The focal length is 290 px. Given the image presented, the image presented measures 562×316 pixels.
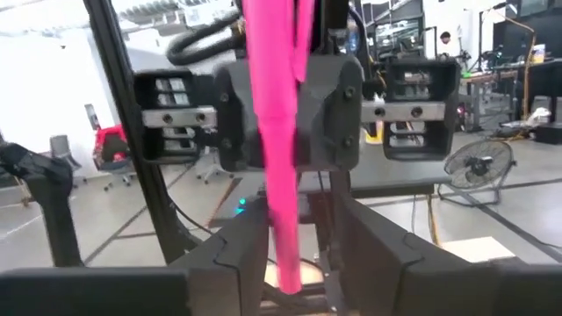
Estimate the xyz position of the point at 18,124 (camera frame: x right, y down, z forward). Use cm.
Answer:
(-409.8, -56.8, 443.7)

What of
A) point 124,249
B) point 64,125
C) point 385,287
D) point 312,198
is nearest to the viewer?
point 385,287

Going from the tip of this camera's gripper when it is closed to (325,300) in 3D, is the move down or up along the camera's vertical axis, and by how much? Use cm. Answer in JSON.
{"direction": "down", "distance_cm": 29.0}

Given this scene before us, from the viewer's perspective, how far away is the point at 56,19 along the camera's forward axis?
13.669ft

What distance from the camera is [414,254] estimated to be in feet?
0.207

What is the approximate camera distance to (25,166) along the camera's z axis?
0.566 m

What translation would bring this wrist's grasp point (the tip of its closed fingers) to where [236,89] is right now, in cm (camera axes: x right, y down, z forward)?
(-3.0, -5.2, 2.6)

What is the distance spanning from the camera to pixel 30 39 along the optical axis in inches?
168.17

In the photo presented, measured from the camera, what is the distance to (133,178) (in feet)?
16.300

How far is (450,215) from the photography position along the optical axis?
240.9 centimetres

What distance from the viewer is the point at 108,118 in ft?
15.921

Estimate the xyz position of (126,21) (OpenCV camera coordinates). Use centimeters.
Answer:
(-245.7, -223.9, 454.8)

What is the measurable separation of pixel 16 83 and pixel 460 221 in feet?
19.980

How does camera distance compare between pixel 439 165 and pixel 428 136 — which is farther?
pixel 439 165

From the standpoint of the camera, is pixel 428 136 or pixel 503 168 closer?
pixel 428 136

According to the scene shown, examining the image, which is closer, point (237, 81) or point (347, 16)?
point (237, 81)

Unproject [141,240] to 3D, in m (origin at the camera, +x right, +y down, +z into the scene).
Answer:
(-1.359, 0.803, 2.816)

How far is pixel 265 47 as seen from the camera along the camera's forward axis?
7.1 centimetres

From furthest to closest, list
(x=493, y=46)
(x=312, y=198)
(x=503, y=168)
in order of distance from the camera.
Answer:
1. (x=493, y=46)
2. (x=503, y=168)
3. (x=312, y=198)

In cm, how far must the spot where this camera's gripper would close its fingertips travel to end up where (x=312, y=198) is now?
81.4

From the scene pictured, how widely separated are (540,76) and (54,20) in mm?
6757

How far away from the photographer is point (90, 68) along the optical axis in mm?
4618

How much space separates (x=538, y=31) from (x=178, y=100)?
511.3 cm

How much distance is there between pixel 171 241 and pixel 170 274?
592 millimetres

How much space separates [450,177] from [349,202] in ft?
2.859

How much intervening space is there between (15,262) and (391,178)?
3694 mm

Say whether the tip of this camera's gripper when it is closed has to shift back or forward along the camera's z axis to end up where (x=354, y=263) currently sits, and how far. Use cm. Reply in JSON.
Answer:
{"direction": "back", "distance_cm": 2.0}
